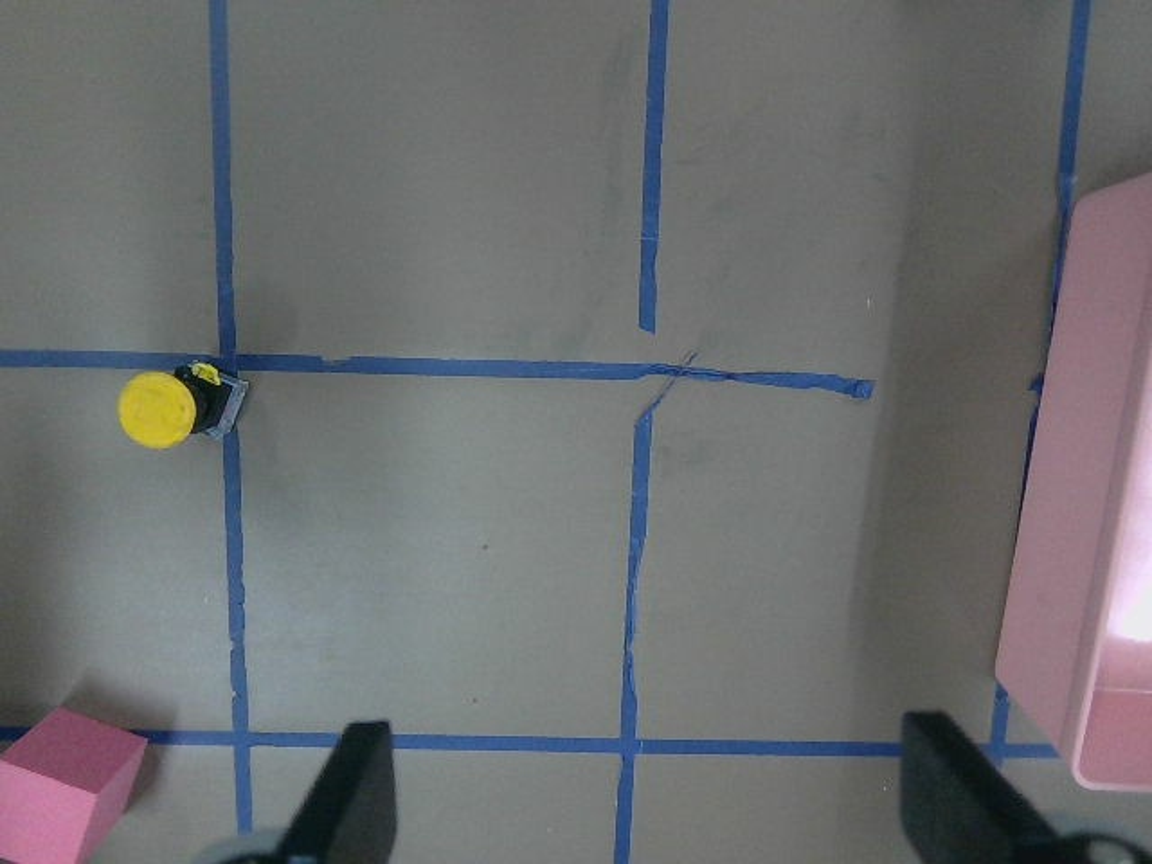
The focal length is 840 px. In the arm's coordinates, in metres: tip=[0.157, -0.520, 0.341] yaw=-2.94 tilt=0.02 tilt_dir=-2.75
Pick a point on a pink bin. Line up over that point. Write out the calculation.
Pink bin: pixel (1073, 665)
Going straight down, the gripper lands at: (592, 476)
Gap right in the image ≈ 0.245 m
Gap up in the image ≈ -0.094 m
Image right, in the arm's axes = (cos(yaw), sin(yaw)) = (cos(-2.94), sin(-2.94)) = (-0.980, -0.200)
Image up, in the arm's axes = (-sin(yaw), cos(yaw)) = (0.200, -0.980)
Move = gap right × image right + gap up × image up = 0.245 × (-0.980, -0.200) + (-0.094) × (0.200, -0.980) = (-0.259, 0.043) m
New position = tip + move = (0.157, -0.520) + (-0.259, 0.043) = (-0.102, -0.477) m
Length of the move = √((-0.259)² + 0.043²) = 0.263 m
Lined up to begin with (within 0.02 m)? 0.263 ≥ 0.02, so no
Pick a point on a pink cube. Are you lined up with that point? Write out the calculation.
Pink cube: pixel (69, 773)
Going straight down, the gripper lands at: (592, 476)
Gap right in the image ≈ -0.296 m
Gap up in the image ≈ -0.155 m
Image right, in the arm's axes = (cos(yaw), sin(yaw)) = (cos(-2.94), sin(-2.94)) = (-0.980, -0.200)
Image up, in the arm's axes = (-sin(yaw), cos(yaw)) = (0.200, -0.980)
Move = gap right × image right + gap up × image up = -0.296 × (-0.980, -0.200) + (-0.155) × (0.200, -0.980) = (0.259, 0.211) m
New position = tip + move = (0.157, -0.520) + (0.259, 0.211) = (0.416, -0.309) m
Length of the move = √(0.259² + 0.211²) = 0.334 m
Lined up (within 0.02 m)? 0.334 ≥ 0.02, so no
